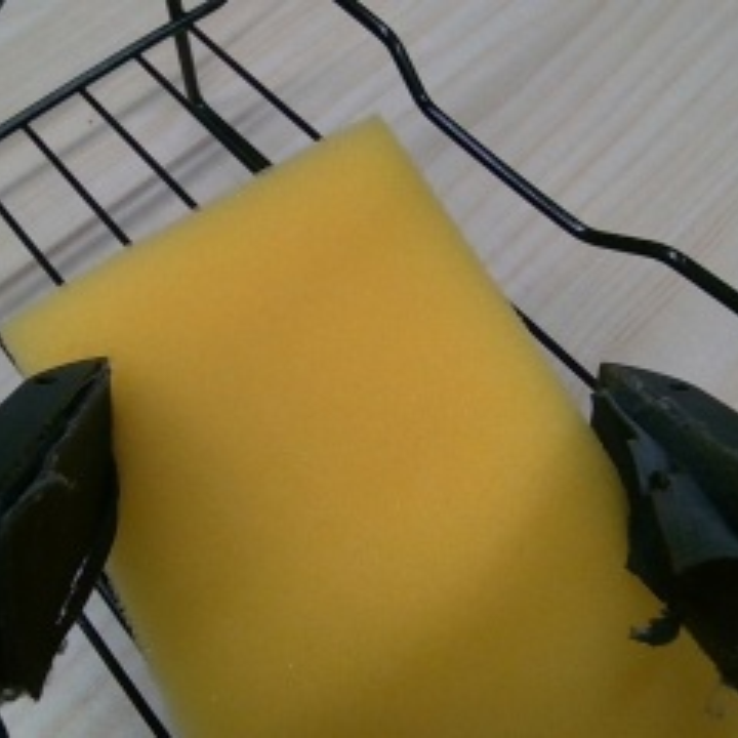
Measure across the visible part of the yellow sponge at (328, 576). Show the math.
Physical size ≈ 7.0 cm
Endpoints: (163, 688), (573, 411)
Apparent size = √((573 − 163)² + (688 − 411)²) = 495 px
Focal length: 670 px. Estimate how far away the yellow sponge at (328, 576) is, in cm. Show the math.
Depth = focal length × physical size ÷ apparent size = 670 × 7.0 ÷ 495 = 9.5 cm
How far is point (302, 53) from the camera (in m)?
0.22
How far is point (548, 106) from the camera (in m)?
0.20
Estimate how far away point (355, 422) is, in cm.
9.6
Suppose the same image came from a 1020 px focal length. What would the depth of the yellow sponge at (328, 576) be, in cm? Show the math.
Depth = focal length × physical size ÷ apparent size = 1020 × 7.0 ÷ 495 = 14.4 cm
